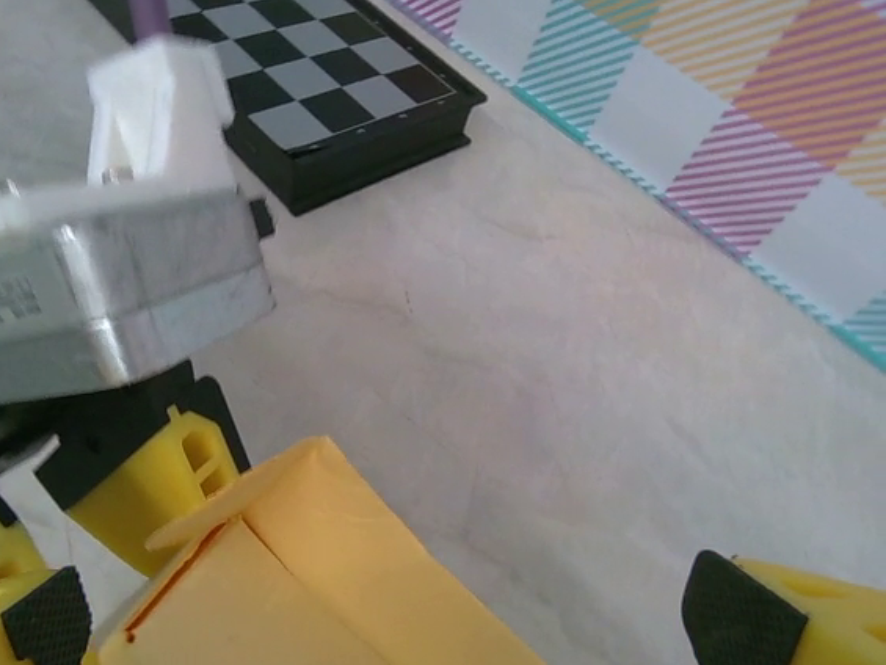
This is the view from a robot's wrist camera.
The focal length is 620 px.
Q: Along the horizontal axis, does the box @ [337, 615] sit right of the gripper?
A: No
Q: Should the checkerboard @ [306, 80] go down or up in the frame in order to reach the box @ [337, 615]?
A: down
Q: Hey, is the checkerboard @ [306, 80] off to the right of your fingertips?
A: No
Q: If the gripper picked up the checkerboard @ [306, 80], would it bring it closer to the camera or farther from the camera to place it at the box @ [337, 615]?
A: closer
